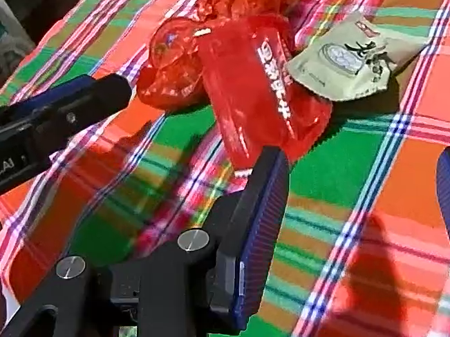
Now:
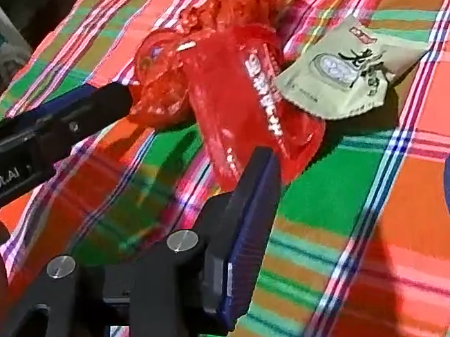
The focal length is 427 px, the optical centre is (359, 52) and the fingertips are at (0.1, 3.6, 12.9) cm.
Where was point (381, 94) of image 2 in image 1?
[384, 80]
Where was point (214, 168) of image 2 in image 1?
[226, 145]
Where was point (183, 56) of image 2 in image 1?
[199, 42]
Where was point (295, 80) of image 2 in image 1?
[305, 65]
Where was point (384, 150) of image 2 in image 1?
[385, 132]
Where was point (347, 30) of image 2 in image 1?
[352, 23]
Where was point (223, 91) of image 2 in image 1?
[236, 75]
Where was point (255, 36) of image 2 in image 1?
[268, 24]
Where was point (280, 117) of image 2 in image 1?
[289, 100]
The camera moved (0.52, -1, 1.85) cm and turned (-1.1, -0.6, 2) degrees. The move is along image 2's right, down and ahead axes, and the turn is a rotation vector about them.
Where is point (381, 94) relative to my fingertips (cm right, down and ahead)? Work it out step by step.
Same point in image 1: (384, 80)
Lens distortion: small
Without the rotation = (384, 80) rotated by (1.1, 0.6, -2) degrees = (389, 71)
Shift in y = 71 - 94 = -23 px
Pixels from centre = 71 - 52 = 19 px
Depth = (focal length * move down - pixels from centre * move ahead) / shift = (427 * (-1) - 19 * 1.85) / (-23) = (-427 - 35.15) / (-23) = -462.15 / (-23) = 20.1 cm
Right of the camera = (x - centre x) * depth / focal length = (381 - 359) * 20.1 / 427 = 1.0 cm
Down from the camera = (y - centre y) * depth / focal length = (94 - 52) * 20.1 / 427 = 2.0 cm
Offset = (right, down, depth) - fingertips = (1.0, 2.0, 20.1) - (0.1, 3.6, 12.9) = (0.9, -1.6, 7.2) cm
Would the fingertips close on that exact spot? no
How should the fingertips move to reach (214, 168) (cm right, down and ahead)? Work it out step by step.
Same point in image 1: (226, 145)
Lens distortion: too large to triangulate
Estimated depth ≈ 19.4 cm
Right of the camera ≈ -7.1 cm
Down from the camera ≈ 5.7 cm
Offset = (right, down, depth) - fingertips = (-7.1, 5.7, 19.4) - (0.1, 3.6, 12.9) = (-7.2, 2.1, 6.5) cm
Would the fingertips close on that exact spot? no
